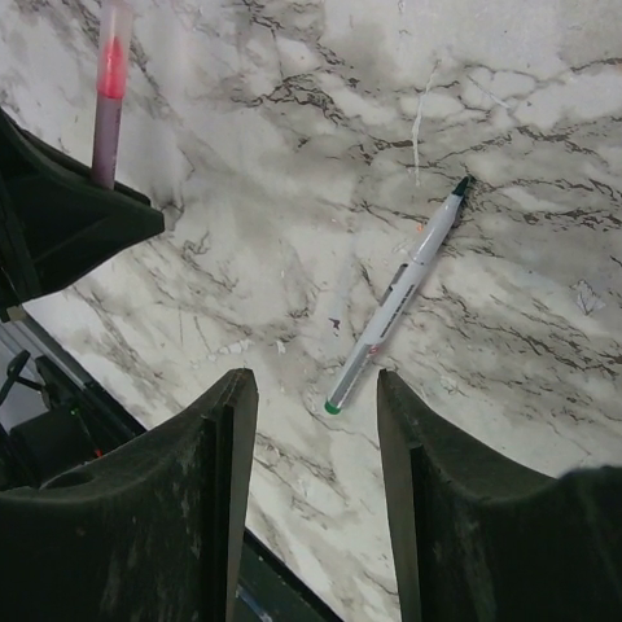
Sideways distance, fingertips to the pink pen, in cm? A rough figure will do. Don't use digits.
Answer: Left by nine centimetres.
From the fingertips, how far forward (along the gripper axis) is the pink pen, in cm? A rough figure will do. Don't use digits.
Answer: Sixteen centimetres.
